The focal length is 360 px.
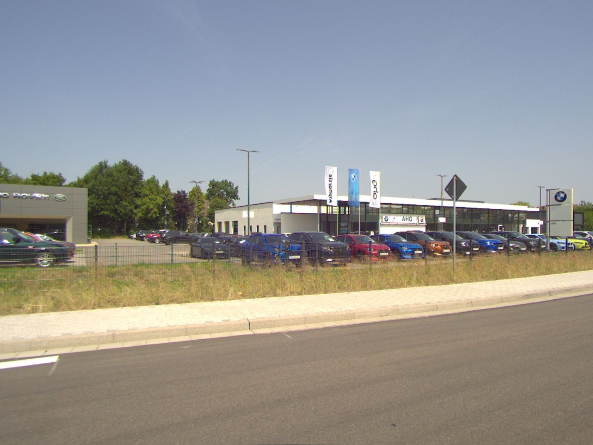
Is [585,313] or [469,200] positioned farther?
[469,200]

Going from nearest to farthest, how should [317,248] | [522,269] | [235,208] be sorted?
[317,248] → [522,269] → [235,208]

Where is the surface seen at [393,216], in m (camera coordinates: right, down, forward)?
(14.91, -0.83, 55.88)

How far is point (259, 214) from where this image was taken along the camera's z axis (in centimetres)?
6408

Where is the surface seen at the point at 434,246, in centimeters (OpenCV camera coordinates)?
(770, 128, 2032)

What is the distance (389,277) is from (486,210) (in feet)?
223

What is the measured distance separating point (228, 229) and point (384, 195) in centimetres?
3709

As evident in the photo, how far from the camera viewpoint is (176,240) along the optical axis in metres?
43.3

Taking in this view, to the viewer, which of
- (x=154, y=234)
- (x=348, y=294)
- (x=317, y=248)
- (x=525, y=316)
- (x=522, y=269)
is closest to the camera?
(x=525, y=316)

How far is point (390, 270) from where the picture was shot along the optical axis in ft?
32.3

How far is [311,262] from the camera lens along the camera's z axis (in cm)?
1039

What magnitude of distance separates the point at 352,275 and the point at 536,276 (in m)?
6.21

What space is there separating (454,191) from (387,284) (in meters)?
3.70

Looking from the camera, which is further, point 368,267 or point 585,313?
point 368,267

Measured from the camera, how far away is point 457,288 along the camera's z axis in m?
9.12

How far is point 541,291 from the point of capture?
925cm

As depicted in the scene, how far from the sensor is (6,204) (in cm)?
3965

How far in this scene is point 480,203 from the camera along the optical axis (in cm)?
6530

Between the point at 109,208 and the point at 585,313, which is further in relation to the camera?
the point at 109,208

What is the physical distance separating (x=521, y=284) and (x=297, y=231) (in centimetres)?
4693

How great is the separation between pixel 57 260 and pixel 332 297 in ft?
47.9

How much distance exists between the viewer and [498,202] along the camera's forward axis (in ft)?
232

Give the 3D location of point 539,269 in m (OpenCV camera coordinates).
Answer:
(8.49, 1.58, 12.76)
